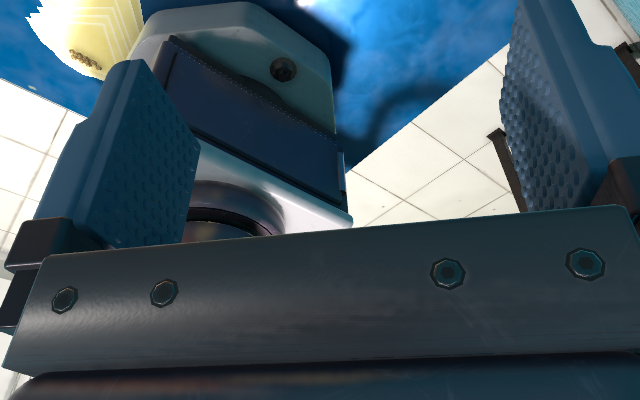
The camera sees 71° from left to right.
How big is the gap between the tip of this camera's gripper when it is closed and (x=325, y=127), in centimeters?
35.8

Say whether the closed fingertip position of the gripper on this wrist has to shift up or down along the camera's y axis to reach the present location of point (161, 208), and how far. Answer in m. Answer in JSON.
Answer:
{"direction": "down", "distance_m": 0.035}

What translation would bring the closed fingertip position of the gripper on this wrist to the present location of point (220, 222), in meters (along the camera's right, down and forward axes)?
(-0.080, 0.051, 0.219)

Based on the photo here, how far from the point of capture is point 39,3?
1.364ft

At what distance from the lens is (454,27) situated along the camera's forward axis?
1.461 ft

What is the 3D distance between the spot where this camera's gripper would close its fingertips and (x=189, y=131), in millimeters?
49

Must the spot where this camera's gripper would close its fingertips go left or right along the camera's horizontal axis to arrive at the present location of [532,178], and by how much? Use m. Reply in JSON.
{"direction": "right", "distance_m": 0.048}

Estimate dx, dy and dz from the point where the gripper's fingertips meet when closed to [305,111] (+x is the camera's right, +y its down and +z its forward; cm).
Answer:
(-1.8, -5.9, 33.7)

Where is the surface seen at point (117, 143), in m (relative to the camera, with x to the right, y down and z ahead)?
(-0.048, -0.013, 0.105)

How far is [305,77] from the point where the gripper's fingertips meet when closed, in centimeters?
31.7

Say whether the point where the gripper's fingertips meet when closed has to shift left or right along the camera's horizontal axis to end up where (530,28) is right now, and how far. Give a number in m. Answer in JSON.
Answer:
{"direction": "right", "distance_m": 0.043}

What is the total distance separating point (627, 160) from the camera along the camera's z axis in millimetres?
72

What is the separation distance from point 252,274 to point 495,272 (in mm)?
35

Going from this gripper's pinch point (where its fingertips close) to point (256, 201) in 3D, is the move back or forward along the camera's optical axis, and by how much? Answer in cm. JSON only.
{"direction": "forward", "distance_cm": 23.0}

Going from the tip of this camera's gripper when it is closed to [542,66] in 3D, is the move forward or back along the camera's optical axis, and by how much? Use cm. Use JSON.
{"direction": "back", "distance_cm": 3.5}

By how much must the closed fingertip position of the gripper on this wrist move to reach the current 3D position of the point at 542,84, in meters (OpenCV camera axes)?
(0.043, 0.009, -0.036)

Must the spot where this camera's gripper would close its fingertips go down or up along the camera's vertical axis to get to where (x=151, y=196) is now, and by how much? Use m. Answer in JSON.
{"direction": "down", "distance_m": 0.032}

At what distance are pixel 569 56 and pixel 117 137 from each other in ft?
0.327

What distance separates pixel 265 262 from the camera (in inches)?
2.74

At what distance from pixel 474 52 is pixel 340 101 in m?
0.151
